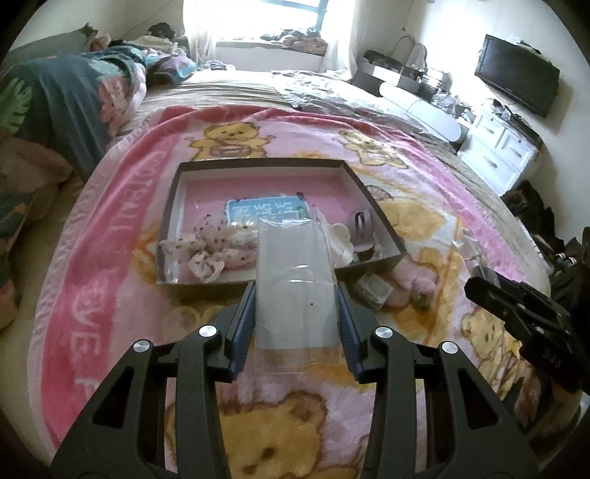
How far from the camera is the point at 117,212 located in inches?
11.02

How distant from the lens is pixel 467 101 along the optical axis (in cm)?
132.9

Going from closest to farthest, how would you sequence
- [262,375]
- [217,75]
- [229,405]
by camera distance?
[229,405]
[262,375]
[217,75]

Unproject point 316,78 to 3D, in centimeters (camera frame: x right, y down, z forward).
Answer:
(15.2, -109.5, 131.5)

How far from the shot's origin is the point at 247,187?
361 mm

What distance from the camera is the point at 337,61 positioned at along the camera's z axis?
2.107 m

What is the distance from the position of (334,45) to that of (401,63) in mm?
915

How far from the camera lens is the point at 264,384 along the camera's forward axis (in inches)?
6.85

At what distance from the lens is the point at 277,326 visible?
0.326 feet

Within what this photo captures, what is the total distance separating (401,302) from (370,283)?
0.059 metres

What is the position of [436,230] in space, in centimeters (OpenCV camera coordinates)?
(27.4, -0.8, 37.9)

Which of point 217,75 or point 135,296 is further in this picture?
point 217,75

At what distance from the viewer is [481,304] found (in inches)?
4.57

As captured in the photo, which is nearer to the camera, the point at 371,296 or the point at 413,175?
the point at 371,296

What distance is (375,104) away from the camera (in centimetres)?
105.8

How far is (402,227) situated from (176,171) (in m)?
0.385

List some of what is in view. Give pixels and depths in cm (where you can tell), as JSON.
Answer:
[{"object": "blue card", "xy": [265, 209], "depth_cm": 32.8}, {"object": "white dresser", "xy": [497, 146]}, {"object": "shallow dark box", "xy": [177, 185], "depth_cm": 30.8}, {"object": "spotted fabric scrunchie", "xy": [207, 251], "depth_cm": 24.1}, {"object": "pink pompom", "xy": [409, 279], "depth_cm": 29.3}, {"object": "white card", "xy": [295, 290], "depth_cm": 10.9}]

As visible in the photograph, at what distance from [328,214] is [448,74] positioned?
235.5 centimetres
